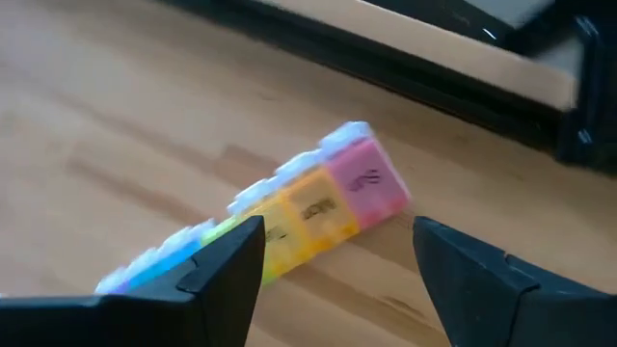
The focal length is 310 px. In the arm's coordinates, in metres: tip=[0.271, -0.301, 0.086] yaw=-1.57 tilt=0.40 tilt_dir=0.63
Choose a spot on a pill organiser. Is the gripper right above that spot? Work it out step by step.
Pill organiser: at (335, 191)
Where the gripper would land: (362, 203)
Gap right in the picture ~ -0.015 m
Gap up in the picture ~ 0.006 m
Picture right, in the arm's axes = (cos(yaw), sin(yaw)) = (cos(-1.57), sin(-1.57)) = (0.001, -1.000)
Picture up, in the arm's axes = (-sin(yaw), cos(yaw)) = (1.000, 0.001)
Move = gap right * picture right + gap up * picture up = -0.015 * (0.001, -1.000) + 0.006 * (1.000, 0.001) = (0.006, 0.015) m
New position = tip + move = (0.271, -0.301) + (0.006, 0.015) = (0.277, -0.286) m
Distance to move = sqrt(0.006**2 + 0.015**2) = 0.016 m
Lined up (within 0.02 m)? 0.016 < 0.02, so yes
